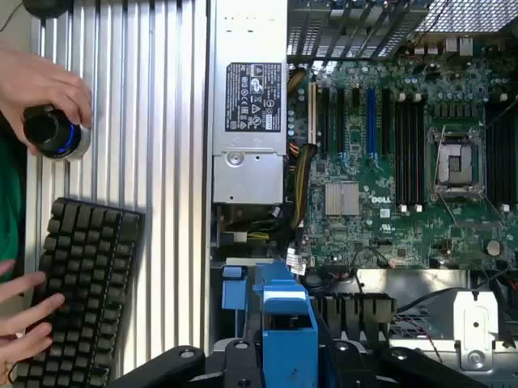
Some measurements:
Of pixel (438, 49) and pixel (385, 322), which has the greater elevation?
pixel (385, 322)

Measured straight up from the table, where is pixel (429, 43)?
about 3.6 cm

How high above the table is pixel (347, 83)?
about 1.9 cm

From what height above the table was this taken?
about 44.9 cm

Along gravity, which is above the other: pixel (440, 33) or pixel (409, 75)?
pixel (440, 33)

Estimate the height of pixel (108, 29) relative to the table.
about 0.0 cm

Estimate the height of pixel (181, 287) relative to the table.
about 0.0 cm

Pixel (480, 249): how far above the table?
about 1.9 cm

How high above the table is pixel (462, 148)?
about 1.9 cm

